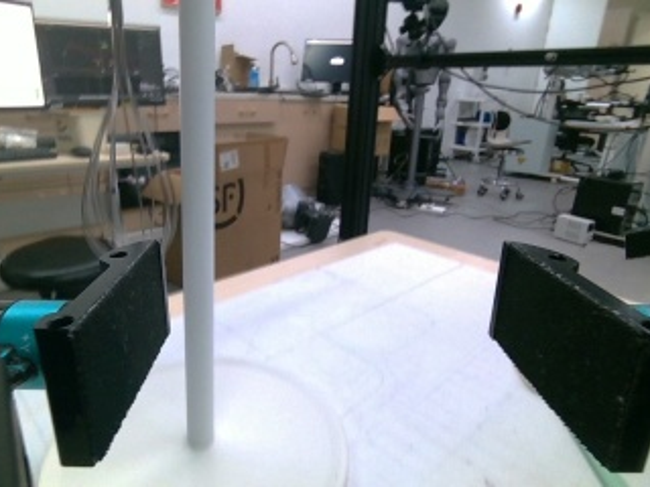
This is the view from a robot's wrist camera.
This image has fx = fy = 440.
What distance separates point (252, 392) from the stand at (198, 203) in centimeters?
18.4

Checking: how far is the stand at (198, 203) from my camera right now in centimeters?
24.3

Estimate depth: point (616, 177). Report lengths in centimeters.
286.8

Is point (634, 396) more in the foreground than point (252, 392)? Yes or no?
yes

